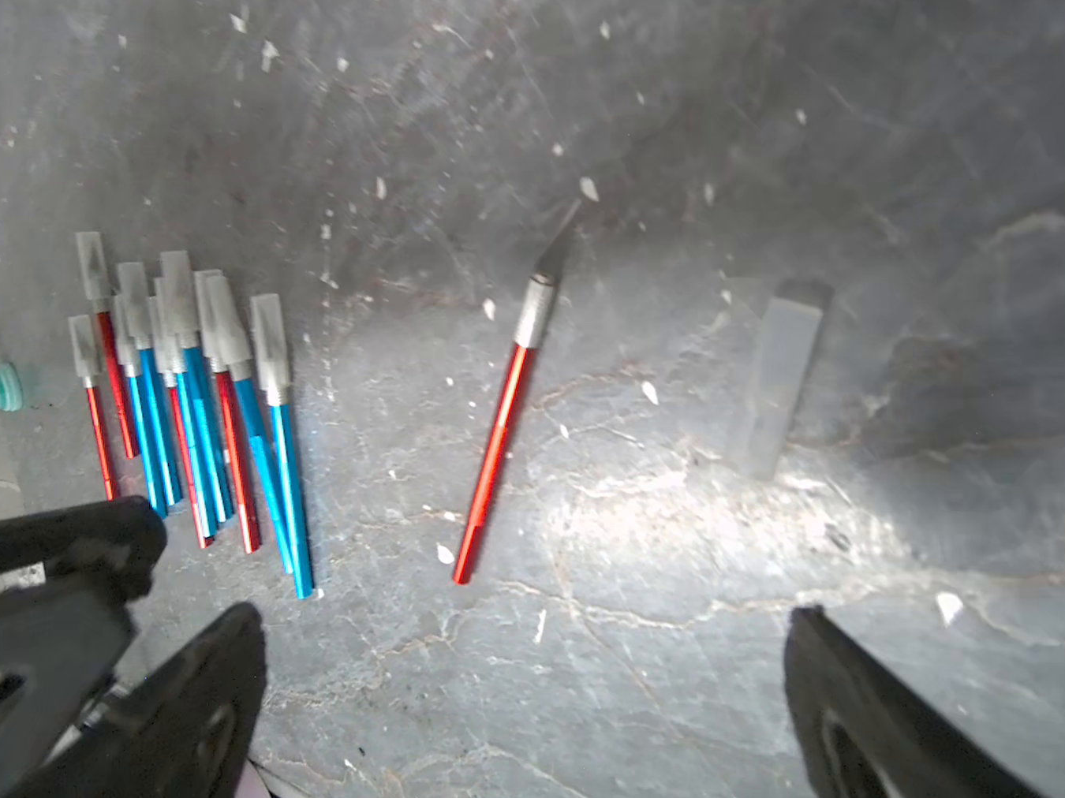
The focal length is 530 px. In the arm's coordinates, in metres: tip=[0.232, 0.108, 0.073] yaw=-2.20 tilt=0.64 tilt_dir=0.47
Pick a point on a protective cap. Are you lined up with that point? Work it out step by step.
Protective cap: at (272, 358)
Going straight down, the gripper lands at: (670, 475)
Offset right in the image ≈ -0.183 m
Offset up in the image ≈ 0.008 m
Image right, in the arm's axes = (cos(yaw), sin(yaw)) = (cos(-2.20), sin(-2.20)) = (-0.589, -0.808)
Image up, in the arm's axes = (-sin(yaw), cos(yaw)) = (0.808, -0.589)
Move = offset right * image right + offset up * image up = -0.183 * (-0.589, -0.808) + 0.008 * (0.808, -0.589) = (0.114, 0.143) m
Target = tip + move = (0.232, 0.108) + (0.114, 0.143) = (0.346, 0.251) m
Length of the move = sqrt(0.114^2 + 0.143^2) = 0.183 m
Lined up (within 0.02 m)? 0.183 >= 0.02, so no
